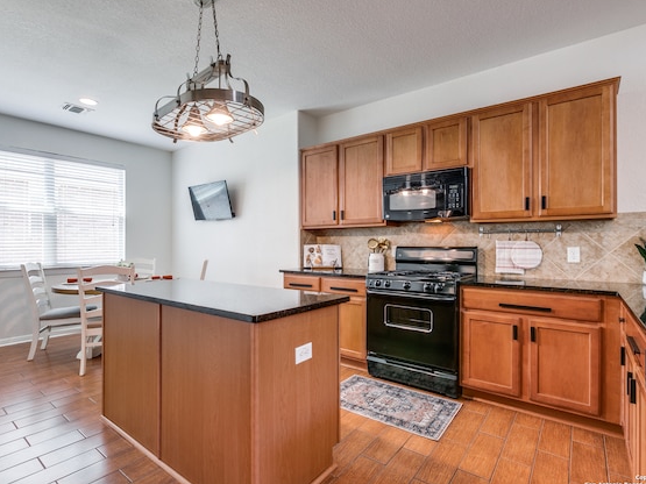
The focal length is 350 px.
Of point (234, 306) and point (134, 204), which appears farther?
point (134, 204)

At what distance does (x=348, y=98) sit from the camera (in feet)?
12.3

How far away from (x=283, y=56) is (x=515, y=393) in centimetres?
310

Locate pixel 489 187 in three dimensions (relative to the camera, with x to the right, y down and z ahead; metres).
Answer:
(1.33, -0.43, 2.86)

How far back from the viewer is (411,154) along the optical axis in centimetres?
324

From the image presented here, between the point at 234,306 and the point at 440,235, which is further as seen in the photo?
the point at 440,235

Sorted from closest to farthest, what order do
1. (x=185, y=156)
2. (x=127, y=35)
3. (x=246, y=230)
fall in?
1. (x=127, y=35)
2. (x=246, y=230)
3. (x=185, y=156)

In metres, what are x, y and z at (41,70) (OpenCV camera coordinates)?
(-2.48, -1.51, 3.01)

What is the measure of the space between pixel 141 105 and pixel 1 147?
1833 mm

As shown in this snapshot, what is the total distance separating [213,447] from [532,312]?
2.15 metres

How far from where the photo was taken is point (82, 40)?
2.55 meters

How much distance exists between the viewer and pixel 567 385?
7.63 feet

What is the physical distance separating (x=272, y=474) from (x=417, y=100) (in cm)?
338

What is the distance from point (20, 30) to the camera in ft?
7.95

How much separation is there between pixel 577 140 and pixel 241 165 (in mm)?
3648

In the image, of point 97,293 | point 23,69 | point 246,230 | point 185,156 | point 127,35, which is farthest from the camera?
point 185,156

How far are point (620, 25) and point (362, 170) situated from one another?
7.04 feet

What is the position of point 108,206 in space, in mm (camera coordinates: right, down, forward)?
(-3137, -520, 5033)

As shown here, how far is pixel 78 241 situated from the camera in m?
4.70

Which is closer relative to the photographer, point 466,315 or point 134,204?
point 466,315

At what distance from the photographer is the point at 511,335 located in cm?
251

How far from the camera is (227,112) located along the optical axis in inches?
74.2

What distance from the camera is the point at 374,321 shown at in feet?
10.2
